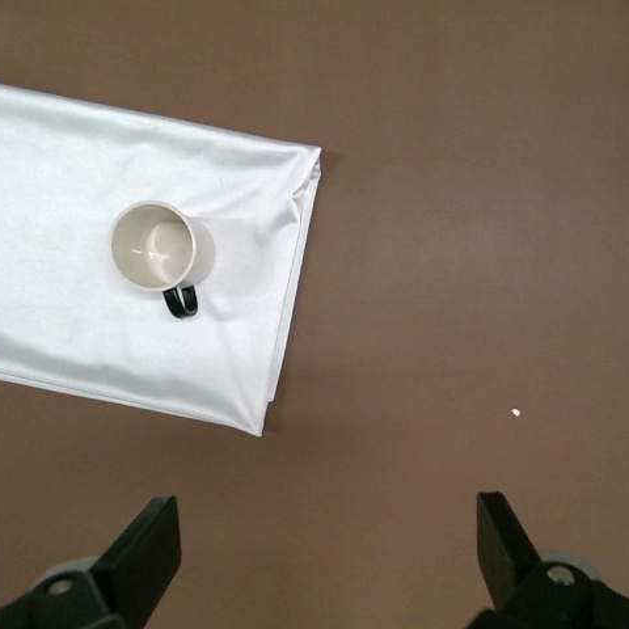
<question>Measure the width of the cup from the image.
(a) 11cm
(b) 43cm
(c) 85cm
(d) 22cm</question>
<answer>(a)</answer>
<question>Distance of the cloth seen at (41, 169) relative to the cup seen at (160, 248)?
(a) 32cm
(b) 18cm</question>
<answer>(b)</answer>
